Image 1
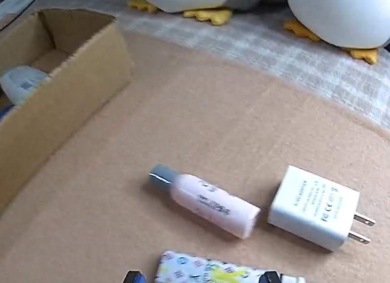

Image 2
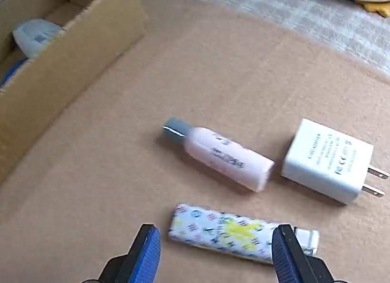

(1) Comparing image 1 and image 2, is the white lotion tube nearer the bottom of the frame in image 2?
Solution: no
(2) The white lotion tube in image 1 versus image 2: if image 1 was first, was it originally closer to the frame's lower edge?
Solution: yes
